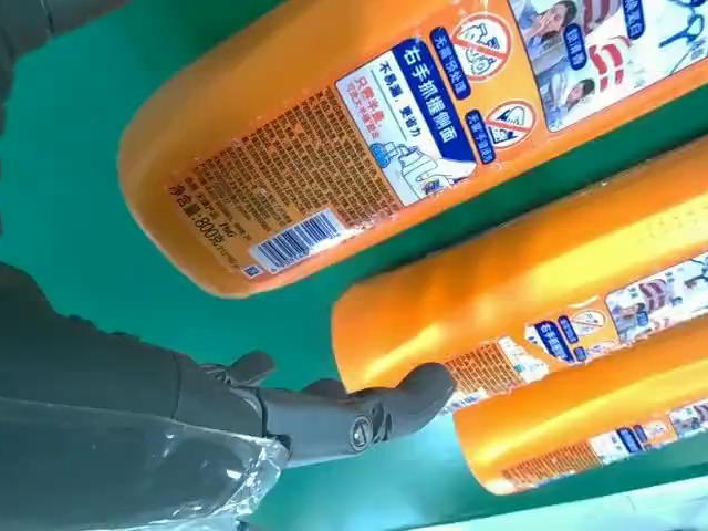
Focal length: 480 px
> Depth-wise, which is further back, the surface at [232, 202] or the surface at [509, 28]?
The surface at [232, 202].
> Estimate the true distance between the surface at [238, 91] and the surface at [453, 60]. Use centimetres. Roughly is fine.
Around 6 cm.
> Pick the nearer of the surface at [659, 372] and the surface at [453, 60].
The surface at [453, 60].
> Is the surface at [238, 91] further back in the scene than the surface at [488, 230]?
Nope.
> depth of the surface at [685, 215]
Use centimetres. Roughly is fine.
Around 20 cm.
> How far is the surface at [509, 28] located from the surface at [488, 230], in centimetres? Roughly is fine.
Around 13 cm.
